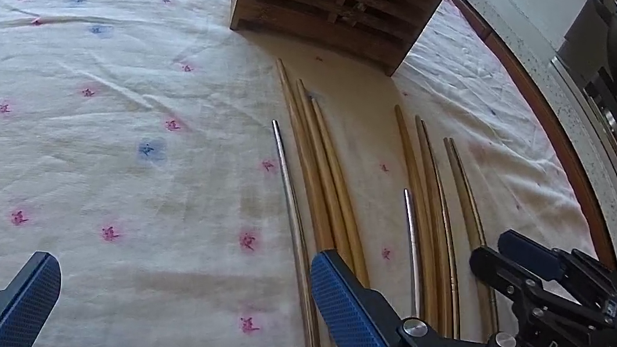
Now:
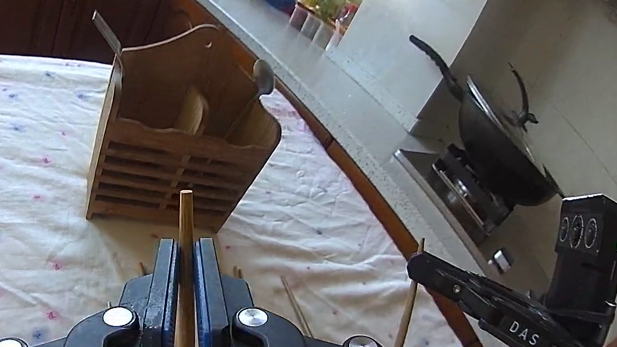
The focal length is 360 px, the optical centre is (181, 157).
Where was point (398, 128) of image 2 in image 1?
[547, 45]
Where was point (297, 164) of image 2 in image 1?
[460, 41]
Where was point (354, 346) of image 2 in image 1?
on the gripper
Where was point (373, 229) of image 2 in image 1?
[539, 131]
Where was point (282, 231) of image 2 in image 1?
[458, 96]
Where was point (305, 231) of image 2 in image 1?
[480, 106]
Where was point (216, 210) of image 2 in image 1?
[394, 36]
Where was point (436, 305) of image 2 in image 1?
[590, 242]
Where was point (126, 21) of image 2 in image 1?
out of view
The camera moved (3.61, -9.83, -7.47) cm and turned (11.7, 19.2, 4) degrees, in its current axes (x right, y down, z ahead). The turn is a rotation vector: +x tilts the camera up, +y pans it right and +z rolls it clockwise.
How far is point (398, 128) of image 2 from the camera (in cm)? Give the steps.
In image 1: (547, 45)
Lens distortion: too large to triangulate
Depth ≈ 75.0 cm
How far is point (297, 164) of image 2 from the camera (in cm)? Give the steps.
In image 1: (460, 41)
Lens distortion: too large to triangulate
Depth ≈ 54.1 cm
